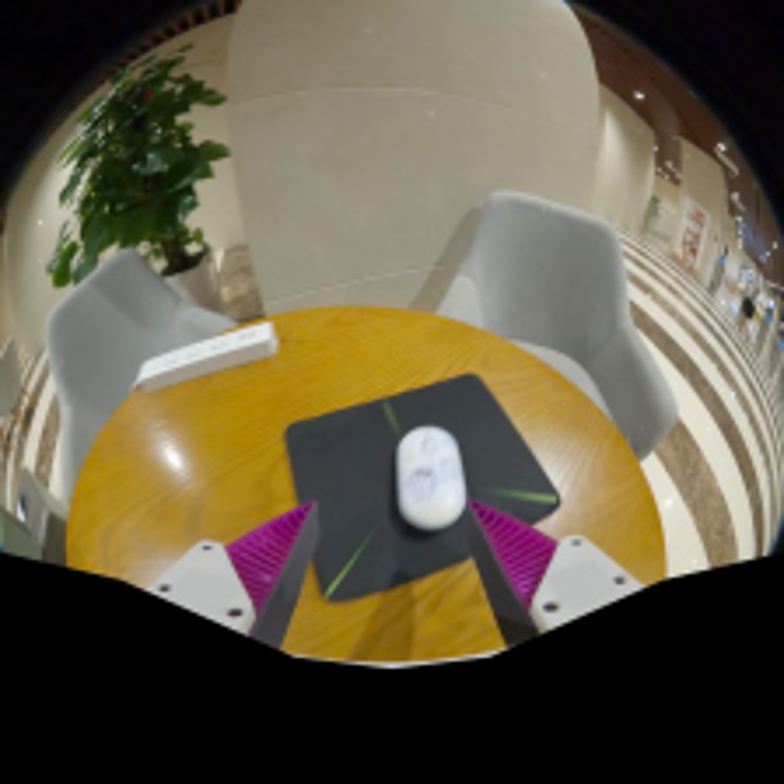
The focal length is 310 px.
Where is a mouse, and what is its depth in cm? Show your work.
Location: (432, 481)
Edges: (397, 479), (463, 479)
Size in pixels = 463 - 397 = 66 px
Real size ≈ 5.9 cm
Depth = focal length * real size / size in pixels = 310 * 5.9 / 66 = 27.7 cm
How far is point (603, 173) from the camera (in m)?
3.236
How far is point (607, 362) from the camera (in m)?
0.767
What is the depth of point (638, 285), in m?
2.557
